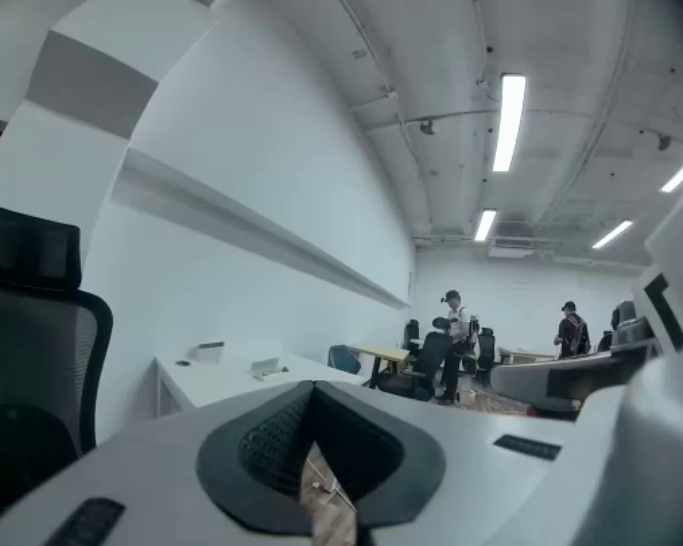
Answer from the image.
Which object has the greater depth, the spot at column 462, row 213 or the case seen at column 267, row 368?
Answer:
spot at column 462, row 213
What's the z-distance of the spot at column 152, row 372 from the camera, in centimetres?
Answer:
54.4
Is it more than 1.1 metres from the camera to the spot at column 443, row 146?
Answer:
yes
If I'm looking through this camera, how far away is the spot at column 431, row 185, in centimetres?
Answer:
271.5
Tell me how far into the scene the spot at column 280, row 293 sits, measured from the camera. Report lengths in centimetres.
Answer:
116.0
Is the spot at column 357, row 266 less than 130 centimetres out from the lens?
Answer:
no
